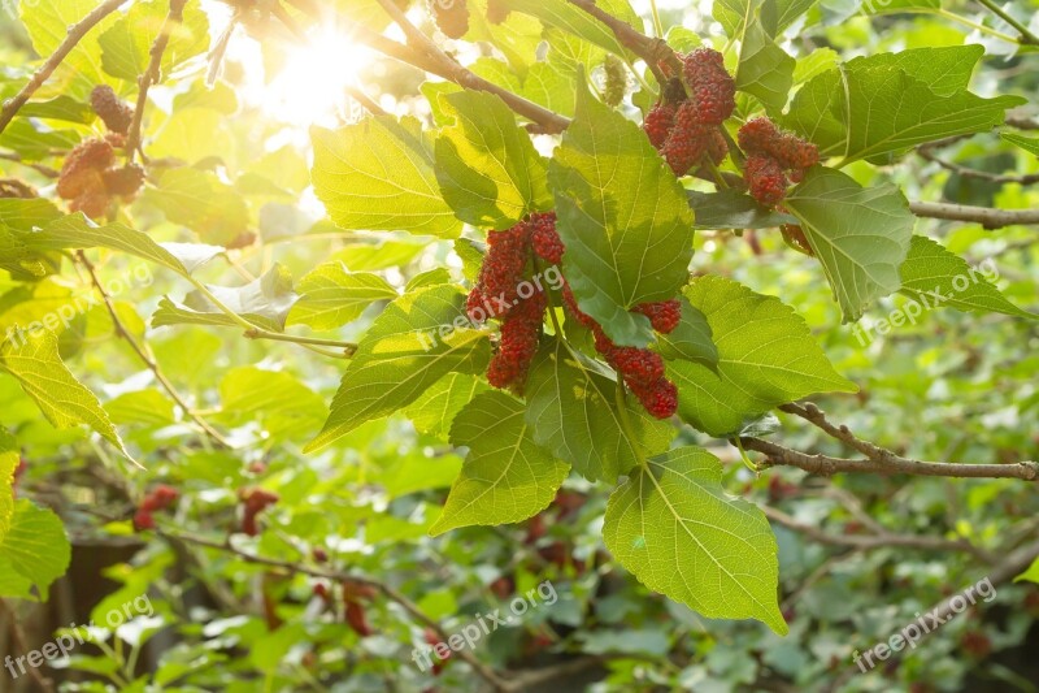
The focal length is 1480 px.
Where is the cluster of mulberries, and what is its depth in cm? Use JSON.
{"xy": [514, 294], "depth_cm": 40.0}
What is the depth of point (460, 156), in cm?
39.9
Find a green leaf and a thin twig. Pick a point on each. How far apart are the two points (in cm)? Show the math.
Green leaf: at (618, 221), depth ≈ 38.2 cm
Thin twig: at (356, 580), depth ≈ 72.2 cm
Gap in the image plane ≈ 18.0 cm
Depth gap = 72.2 - 38.2 = 34.0 cm
Total distance = √(gap in the image plane² + depth gap²) = √(18.0² + 34.0²) = 38.5 cm
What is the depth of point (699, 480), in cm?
42.0
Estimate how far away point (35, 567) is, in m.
0.515
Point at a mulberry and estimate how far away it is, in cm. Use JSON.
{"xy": [518, 343], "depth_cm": 40.6}
